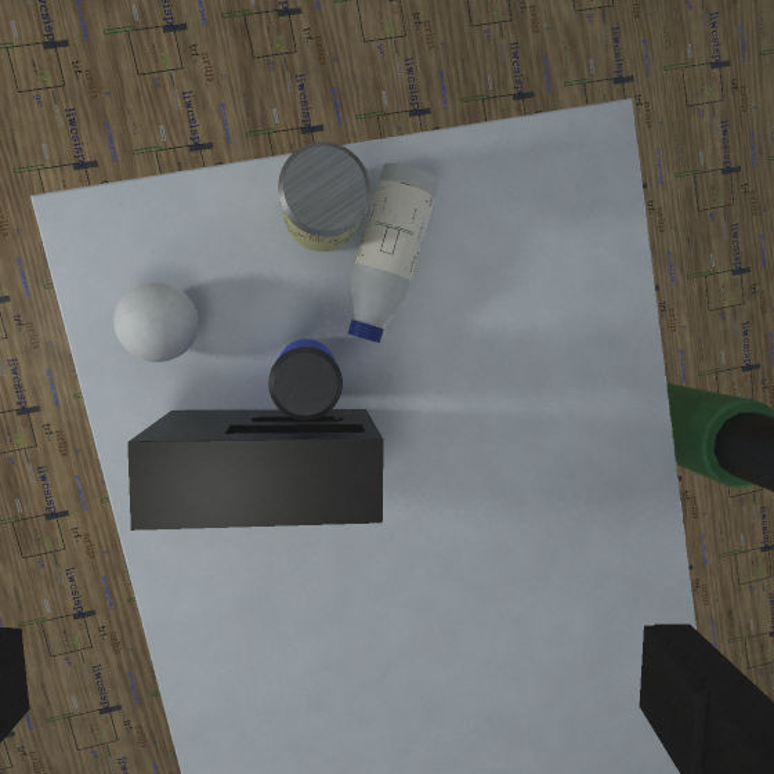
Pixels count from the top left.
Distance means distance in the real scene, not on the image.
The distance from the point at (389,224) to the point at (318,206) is 9 cm.
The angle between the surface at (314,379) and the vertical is 90 degrees.
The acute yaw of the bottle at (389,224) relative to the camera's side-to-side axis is 73 degrees.
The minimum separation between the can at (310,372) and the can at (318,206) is 8 cm.
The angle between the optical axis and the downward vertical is 10 degrees.
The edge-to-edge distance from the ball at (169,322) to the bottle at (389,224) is 13 cm.
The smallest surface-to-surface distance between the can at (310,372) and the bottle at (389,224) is 2 cm.
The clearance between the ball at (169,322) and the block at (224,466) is 5 cm.
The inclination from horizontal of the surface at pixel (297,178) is 0 degrees.
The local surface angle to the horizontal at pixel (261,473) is 0 degrees.
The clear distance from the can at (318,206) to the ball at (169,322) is 10 cm.
